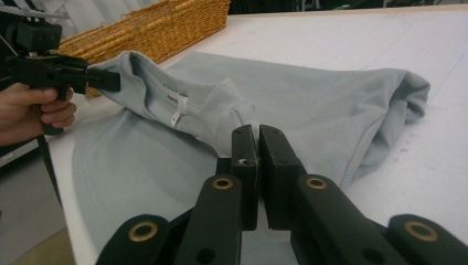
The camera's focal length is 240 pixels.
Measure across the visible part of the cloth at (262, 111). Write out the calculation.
True span ~ 35.5 cm
Edge pixels: (72, 161), (413, 73)
Span in pixels = sqrt((413 - 72)**2 + (161 - 73)**2) = 352 px
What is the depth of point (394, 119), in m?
0.163
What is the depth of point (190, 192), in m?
0.196
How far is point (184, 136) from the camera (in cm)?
26.2
